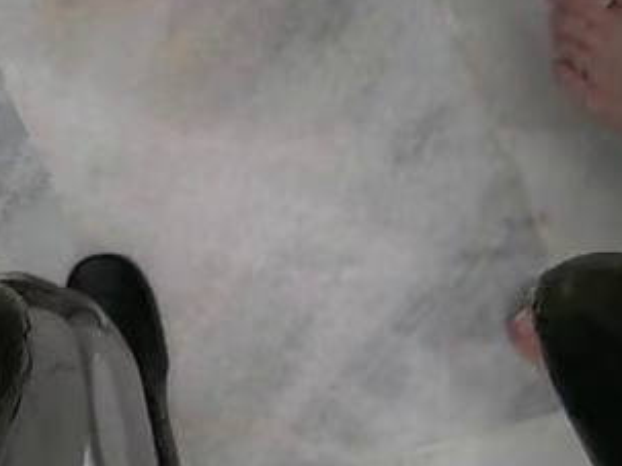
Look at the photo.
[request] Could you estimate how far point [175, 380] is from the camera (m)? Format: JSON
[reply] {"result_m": 0.619}
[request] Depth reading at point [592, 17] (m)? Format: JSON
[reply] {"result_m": 0.551}
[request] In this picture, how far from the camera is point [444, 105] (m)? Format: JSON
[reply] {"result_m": 0.642}
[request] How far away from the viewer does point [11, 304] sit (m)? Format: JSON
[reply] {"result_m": 0.093}
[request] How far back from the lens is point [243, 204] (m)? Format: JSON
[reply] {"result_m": 0.625}
